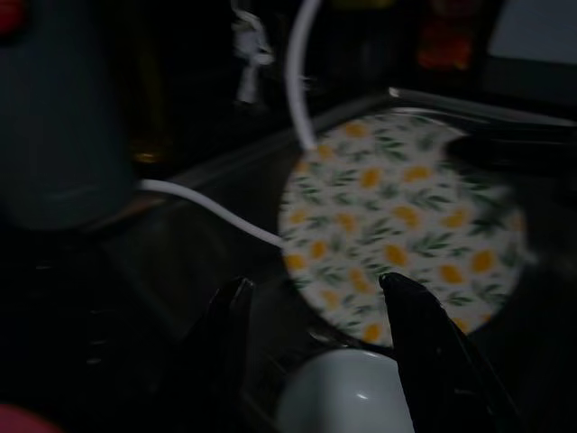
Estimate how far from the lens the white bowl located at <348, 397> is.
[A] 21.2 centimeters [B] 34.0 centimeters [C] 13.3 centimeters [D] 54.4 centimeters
[B]
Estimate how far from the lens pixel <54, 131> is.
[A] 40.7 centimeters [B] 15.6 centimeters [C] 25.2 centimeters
[C]
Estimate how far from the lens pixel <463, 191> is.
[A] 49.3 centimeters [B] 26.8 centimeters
[B]
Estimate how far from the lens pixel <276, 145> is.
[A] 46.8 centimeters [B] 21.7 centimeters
[A]
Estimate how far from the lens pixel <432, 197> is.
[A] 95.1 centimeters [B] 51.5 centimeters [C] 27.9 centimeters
[C]
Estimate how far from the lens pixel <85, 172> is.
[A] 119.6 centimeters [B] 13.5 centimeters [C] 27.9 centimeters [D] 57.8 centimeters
[C]
